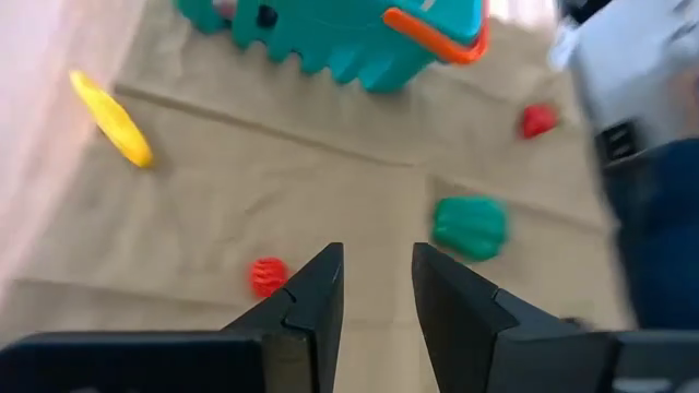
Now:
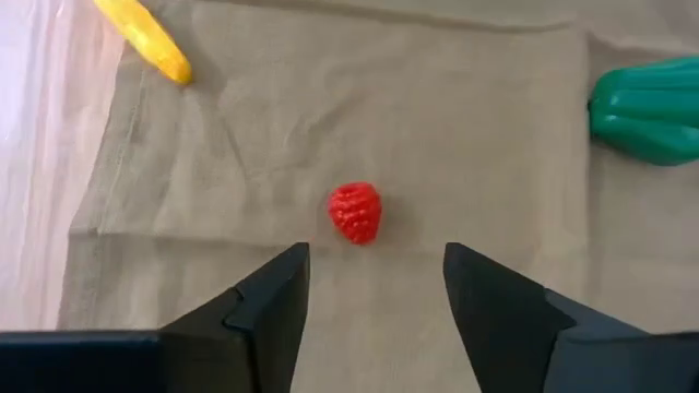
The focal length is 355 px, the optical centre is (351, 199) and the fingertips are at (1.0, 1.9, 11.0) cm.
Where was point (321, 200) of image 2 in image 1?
[243, 268]
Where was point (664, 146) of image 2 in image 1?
[471, 250]
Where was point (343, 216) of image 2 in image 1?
[260, 281]
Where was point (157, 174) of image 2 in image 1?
[107, 235]
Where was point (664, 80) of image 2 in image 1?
[470, 209]
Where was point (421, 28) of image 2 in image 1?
[324, 152]
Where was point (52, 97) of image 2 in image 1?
[19, 161]
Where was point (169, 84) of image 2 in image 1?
[128, 165]
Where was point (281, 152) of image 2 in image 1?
[215, 229]
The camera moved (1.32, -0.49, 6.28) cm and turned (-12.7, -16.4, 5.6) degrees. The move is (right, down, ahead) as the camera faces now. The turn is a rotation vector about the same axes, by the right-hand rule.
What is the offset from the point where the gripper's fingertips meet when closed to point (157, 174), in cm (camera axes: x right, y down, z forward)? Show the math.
Same point in image 1: (107, 235)
Lens distortion: small
Without the rotation = (107, 235) rotated by (12.7, 16.4, -5.6) degrees = (236, 172)
Parallax in x = 236 - 157 = 79 px
Pixels from centre = 236 - 351 = -115 px
Depth = (focal length * move right - pixels from centre * move ahead) / parallax = (355 * 1.32 - (-115) * 6.28) / 79 = (468.6 - (-722.2)) / 79 = 1190.8 / 79 = 15.1 cm
Right of the camera = (x - centre x) * depth / focal length = (157 - 351) * 15.1 / 355 = -8.3 cm
Down from the camera = (y - centre y) * depth / focal length = (174 - 199) * 15.1 / 355 = -1.1 cm
From the fingertips = (right, down, depth) - fingertips = (-8.3, -1.1, 15.1) - (1.0, 1.9, 11.0) = (-9.3, -3.0, 4.1) cm
Between the fingers? no
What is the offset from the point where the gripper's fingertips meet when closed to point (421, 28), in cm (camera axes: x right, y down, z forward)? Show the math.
Same point in image 1: (324, 152)
Lens distortion: small
Without the rotation = (324, 152) rotated by (12.7, 16.4, -5.6) degrees = (419, 64)
Parallax in y = 64 - 28 = 36 px
Pixels from centre = 64 - 199 = -135 px
Depth = (focal length * move down - pixels from centre * move ahead) / parallax = (355 * (-0.49) - (-135) * 6.28) / 36 = (-173.95 - (-847.8)) / 36 = 673.85 / 36 = 18.7 cm
Right of the camera = (x - centre x) * depth / focal length = (421 - 351) * 18.7 / 355 = 3.7 cm
Down from the camera = (y - centre y) * depth / focal length = (28 - 199) * 18.7 / 355 = -9.0 cm
From the fingertips = (right, down, depth) - fingertips = (3.7, -9.0, 18.7) - (1.0, 1.9, 11.0) = (2.7, -10.9, 7.7) cm
Between the fingers? no
